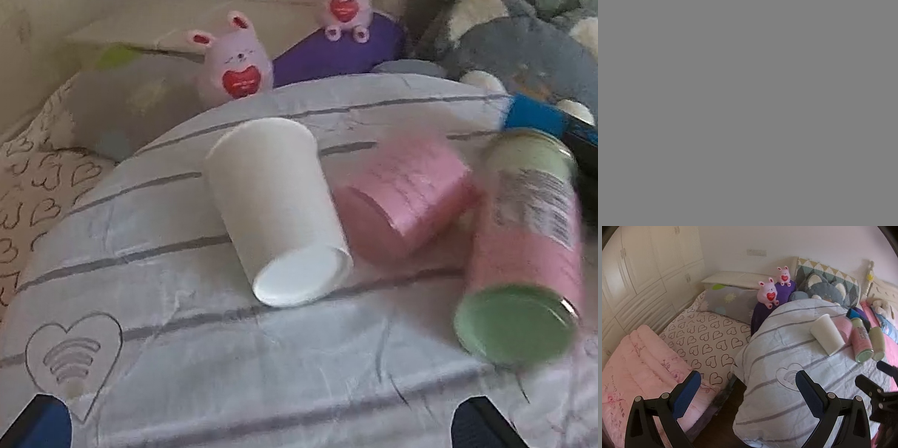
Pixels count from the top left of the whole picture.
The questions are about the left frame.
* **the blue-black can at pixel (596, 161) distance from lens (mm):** 233
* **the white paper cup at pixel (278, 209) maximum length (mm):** 105
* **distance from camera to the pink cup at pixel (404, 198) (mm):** 236
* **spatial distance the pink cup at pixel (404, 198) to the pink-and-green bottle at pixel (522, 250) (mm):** 73
